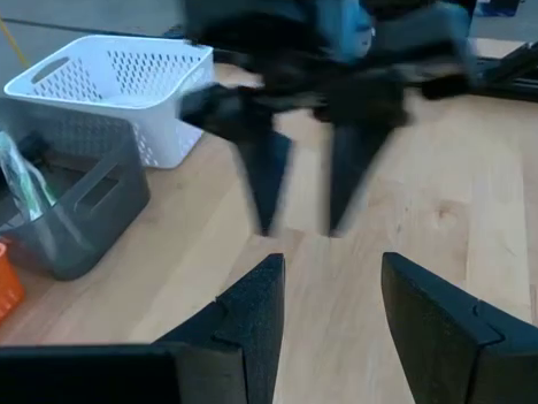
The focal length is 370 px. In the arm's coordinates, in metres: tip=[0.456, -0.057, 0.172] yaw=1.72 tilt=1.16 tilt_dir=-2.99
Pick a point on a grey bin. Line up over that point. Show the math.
Grey bin: pixel (77, 144)
Spot straight below the gripper: below the picture
Gap right in the picture ≈ -0.250 m
Gap up in the picture ≈ 0.264 m
Picture right, in the arm's axes = (cos(yaw), sin(yaw)) = (cos(1.72), sin(1.72)) = (-0.149, 0.989)
Picture up, in the arm's axes = (-sin(yaw), cos(yaw)) = (-0.989, -0.149)
Move = gap right × picture right + gap up × picture up = -0.250 × (-0.149, 0.989) + 0.264 × (-0.989, -0.149) = (-0.224, -0.287) m
New position = tip + move = (0.456, -0.057) + (-0.224, -0.287) = (0.232, -0.344) m
Length of the move = √((-0.224)² + (-0.287)²) = 0.364 m
Lined up already (within 0.02 m)? 0.364 ≥ 0.02, so no
